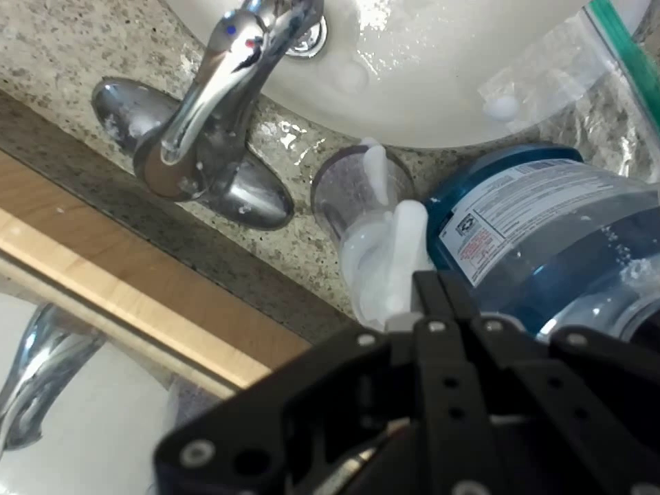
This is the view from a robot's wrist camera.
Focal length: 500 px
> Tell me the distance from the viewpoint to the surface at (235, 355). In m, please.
approx. 0.273 metres
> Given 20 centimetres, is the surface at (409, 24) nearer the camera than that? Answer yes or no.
no
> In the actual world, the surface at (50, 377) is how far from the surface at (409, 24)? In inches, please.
approx. 13.2 inches
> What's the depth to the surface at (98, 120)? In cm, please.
approx. 36.6 centimetres
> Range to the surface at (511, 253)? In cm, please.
approx. 24.0 centimetres
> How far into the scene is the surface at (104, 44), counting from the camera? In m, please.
approx. 0.349 metres
